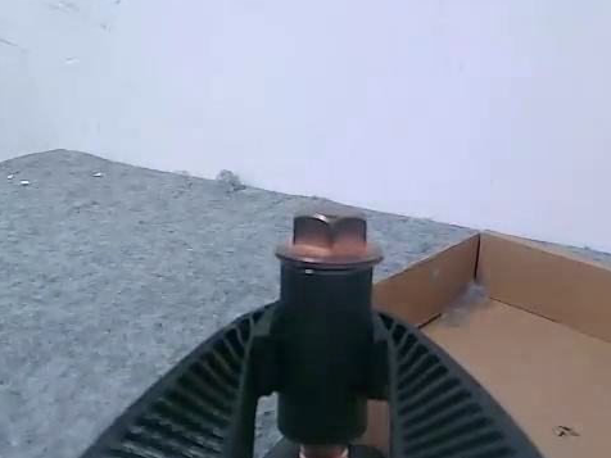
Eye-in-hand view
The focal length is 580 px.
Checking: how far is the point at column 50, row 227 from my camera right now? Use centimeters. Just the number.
49.1
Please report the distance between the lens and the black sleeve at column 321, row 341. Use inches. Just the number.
4.5
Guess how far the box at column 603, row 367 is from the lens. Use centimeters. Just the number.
29.3
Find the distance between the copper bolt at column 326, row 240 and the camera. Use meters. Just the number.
0.112
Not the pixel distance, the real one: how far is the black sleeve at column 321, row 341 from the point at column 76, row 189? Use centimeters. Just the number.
52.9
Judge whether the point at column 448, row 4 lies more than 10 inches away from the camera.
yes
